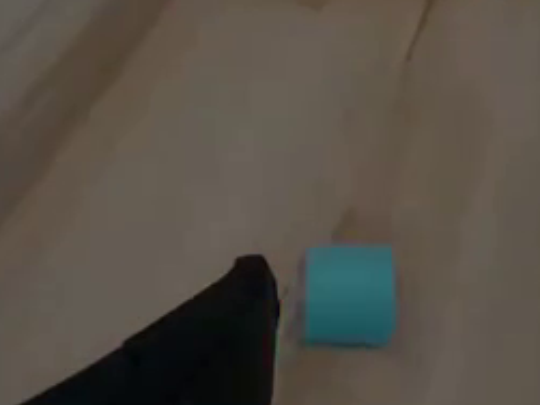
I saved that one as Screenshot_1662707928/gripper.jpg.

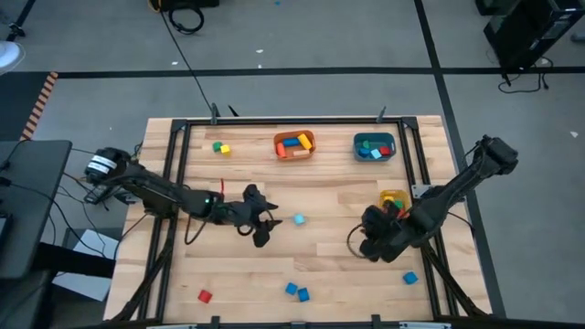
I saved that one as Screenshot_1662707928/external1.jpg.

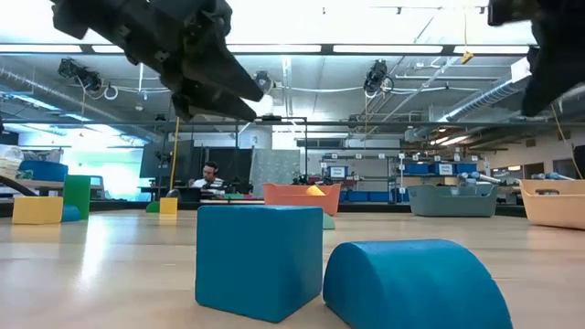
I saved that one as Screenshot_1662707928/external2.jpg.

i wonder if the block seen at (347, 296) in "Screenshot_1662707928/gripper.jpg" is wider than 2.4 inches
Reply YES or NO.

NO.

